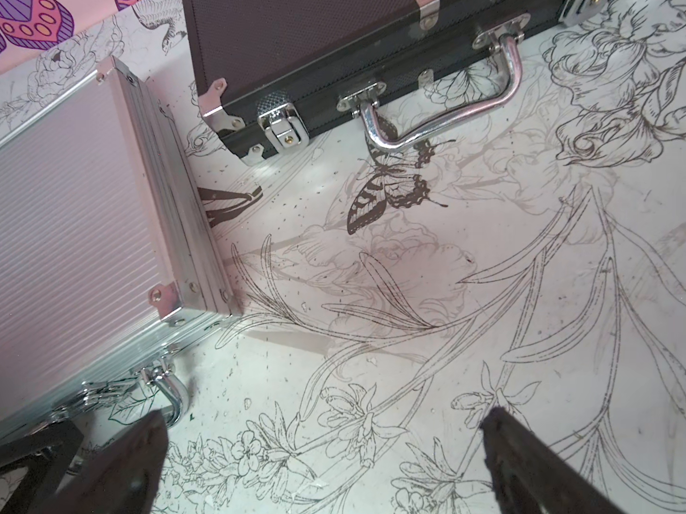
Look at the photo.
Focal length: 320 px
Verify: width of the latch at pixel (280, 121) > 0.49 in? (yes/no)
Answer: yes
